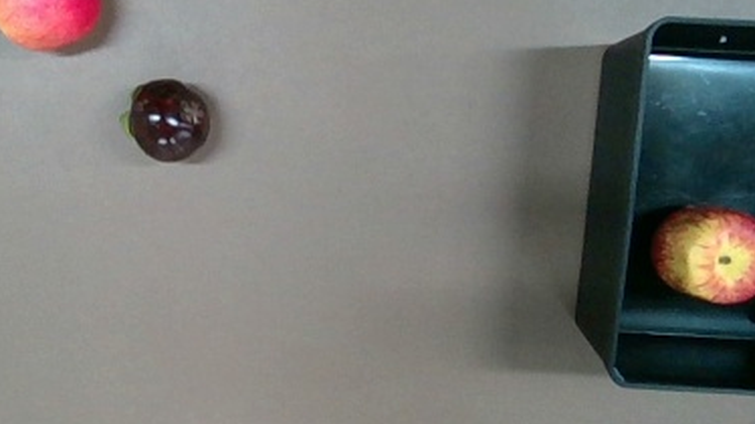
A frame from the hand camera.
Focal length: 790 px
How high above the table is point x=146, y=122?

Its height is 0.05 m.

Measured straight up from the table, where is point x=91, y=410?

It's 0.00 m up.

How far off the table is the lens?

The camera is at 0.61 m.

